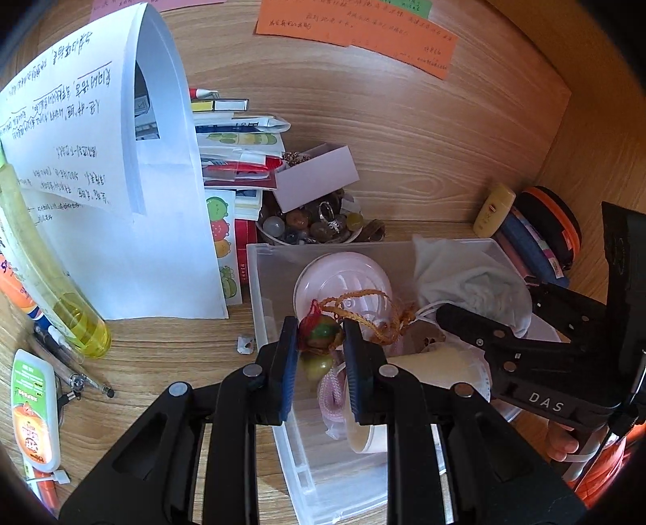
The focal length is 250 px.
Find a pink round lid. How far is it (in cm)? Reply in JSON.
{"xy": [343, 278], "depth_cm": 14.3}
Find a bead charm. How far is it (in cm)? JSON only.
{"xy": [321, 332], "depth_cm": 11.1}
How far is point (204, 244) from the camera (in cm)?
14.0
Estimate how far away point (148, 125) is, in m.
0.075
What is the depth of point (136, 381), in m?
0.138
